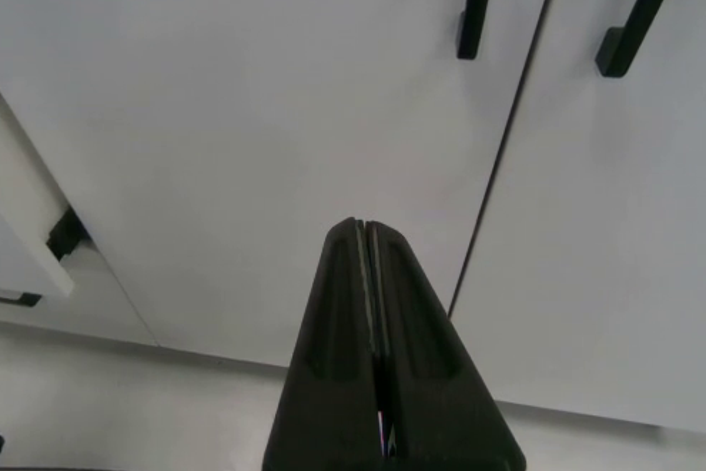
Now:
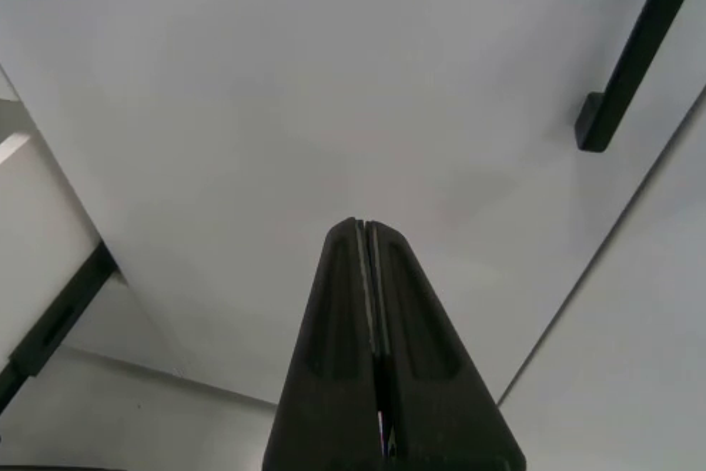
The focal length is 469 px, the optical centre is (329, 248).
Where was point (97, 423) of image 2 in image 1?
[81, 402]
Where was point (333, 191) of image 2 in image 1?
[270, 129]
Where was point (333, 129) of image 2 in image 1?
[261, 68]
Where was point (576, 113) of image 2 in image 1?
[454, 31]
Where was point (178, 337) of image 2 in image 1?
[151, 301]
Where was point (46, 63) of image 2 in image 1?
[4, 29]
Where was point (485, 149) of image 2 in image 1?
[389, 73]
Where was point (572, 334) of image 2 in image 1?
[493, 245]
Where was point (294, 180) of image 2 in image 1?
[235, 121]
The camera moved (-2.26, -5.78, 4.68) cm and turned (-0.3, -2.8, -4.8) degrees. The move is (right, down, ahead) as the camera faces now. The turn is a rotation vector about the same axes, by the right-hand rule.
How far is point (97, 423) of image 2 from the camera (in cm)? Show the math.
Match in image 1: (81, 402)
Lens distortion: small
With the camera's turn undone = (81, 402) rotated by (0.3, 2.8, 4.8) degrees = (98, 376)
Shift in y = 376 - 423 = -47 px
Pixels from centre = 376 - 248 = 128 px
Depth = (focal length * move down - pixels from centre * move ahead) / shift = (469 * (-5.78) - 128 * 4.68) / (-47) = (-2710.82 - 599.04) / (-47) = -3309.86 / (-47) = 70.4 cm
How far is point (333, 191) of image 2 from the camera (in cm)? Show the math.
Match in image 1: (270, 129)
Lens distortion: small
With the camera's turn undone = (270, 129) rotated by (0.3, 2.8, 4.8) degrees = (303, 123)
Shift in y = 123 - 191 = -68 px
Pixels from centre = 123 - 248 = -125 px
Depth = (focal length * move down - pixels from centre * move ahead) / shift = (469 * (-5.78) - (-125) * 4.68) / (-68) = (-2710.82 - (-585)) / (-68) = -2125.82 / (-68) = 31.3 cm
